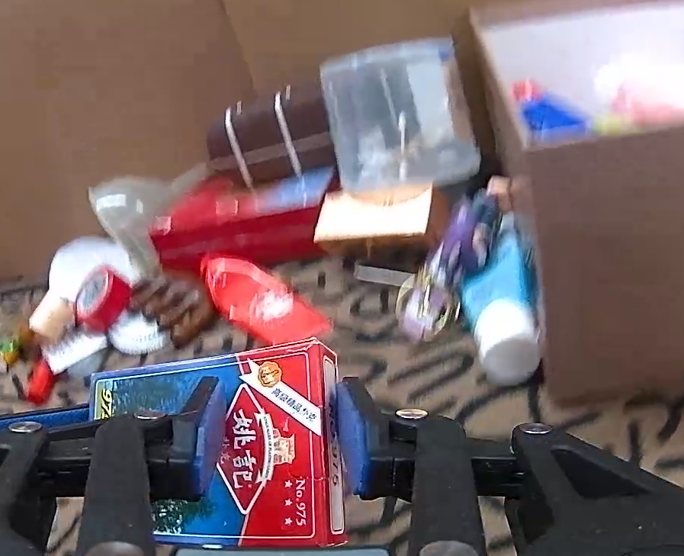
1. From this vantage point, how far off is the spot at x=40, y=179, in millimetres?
500 mm.
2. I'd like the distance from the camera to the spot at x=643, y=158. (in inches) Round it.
6 in.
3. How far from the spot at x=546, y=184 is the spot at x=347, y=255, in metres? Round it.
0.22 m.
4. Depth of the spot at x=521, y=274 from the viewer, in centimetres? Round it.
29 cm.
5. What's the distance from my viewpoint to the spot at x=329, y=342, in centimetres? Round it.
32 cm.
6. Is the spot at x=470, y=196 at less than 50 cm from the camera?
Yes.
